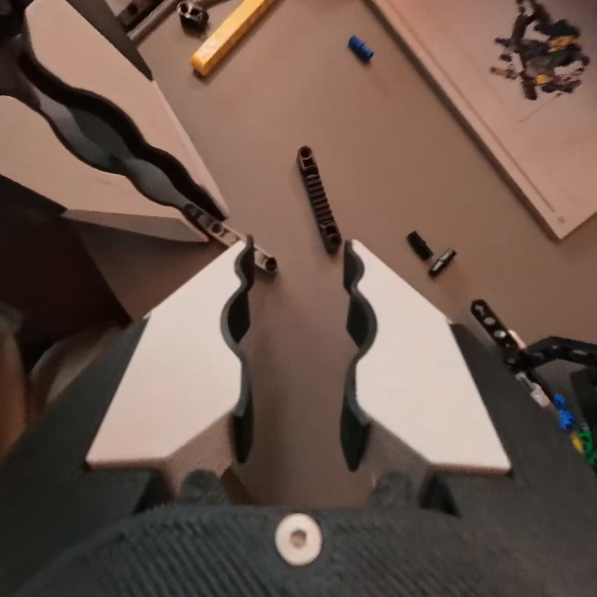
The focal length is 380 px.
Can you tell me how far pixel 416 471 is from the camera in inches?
2.61

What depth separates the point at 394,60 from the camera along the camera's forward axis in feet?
0.67

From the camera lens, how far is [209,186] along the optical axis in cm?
17.0

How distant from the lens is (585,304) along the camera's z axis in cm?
20.2

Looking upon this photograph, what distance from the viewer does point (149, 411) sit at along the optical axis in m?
0.07

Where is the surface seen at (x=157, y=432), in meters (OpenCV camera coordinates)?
(-0.025, 0.023, 0.069)

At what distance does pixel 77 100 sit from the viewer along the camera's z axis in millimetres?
138

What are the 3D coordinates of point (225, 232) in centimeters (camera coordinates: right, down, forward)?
(-3.7, -3.4, 19.0)

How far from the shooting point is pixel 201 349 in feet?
0.28

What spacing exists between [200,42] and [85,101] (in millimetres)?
92

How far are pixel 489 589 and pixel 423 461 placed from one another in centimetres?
1.9

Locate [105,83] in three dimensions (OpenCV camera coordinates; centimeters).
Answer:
(-7.1, -8.0, 13.7)

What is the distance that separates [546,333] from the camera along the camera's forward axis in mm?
200

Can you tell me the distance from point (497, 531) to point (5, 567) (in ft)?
0.22

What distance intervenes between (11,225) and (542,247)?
31.5 cm

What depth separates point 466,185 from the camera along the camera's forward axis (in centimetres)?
20.3

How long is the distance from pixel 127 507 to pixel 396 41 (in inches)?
9.58

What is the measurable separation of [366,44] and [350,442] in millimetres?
215
